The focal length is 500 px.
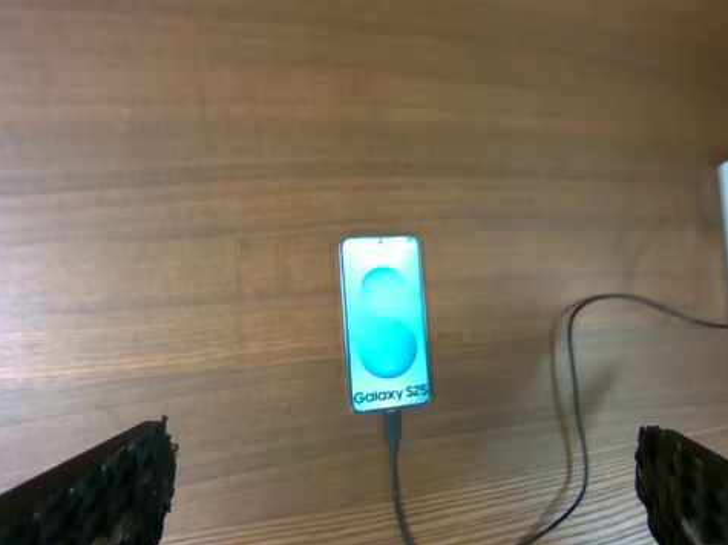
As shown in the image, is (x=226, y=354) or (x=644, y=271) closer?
(x=226, y=354)

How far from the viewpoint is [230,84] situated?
0.42m

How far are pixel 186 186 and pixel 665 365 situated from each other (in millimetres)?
493

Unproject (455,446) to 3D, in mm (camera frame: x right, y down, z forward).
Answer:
(82, 154, 433)

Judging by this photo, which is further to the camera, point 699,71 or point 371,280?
point 699,71

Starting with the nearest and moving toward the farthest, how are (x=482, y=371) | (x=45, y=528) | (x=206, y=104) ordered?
(x=45, y=528)
(x=206, y=104)
(x=482, y=371)

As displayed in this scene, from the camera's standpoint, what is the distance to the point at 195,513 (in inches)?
15.10

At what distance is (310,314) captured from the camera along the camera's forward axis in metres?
0.42

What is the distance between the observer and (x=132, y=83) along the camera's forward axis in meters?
0.41

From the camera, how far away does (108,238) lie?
392 mm

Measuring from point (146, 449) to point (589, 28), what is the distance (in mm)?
590

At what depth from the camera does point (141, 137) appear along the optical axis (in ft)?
1.33

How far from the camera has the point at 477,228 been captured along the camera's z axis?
460 mm

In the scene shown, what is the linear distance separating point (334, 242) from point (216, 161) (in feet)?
0.38

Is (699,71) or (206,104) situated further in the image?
(699,71)

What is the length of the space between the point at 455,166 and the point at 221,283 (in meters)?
0.23

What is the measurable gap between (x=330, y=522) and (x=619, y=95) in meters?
0.51

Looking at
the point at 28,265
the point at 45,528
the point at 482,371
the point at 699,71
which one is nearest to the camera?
the point at 45,528

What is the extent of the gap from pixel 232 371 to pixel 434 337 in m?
0.17

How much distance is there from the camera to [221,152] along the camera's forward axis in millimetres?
417

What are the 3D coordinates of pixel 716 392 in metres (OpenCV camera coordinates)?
(0.385, 0.132, 0.502)

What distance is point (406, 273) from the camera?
0.43m

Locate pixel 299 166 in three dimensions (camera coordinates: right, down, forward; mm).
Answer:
(-53, -90, 430)
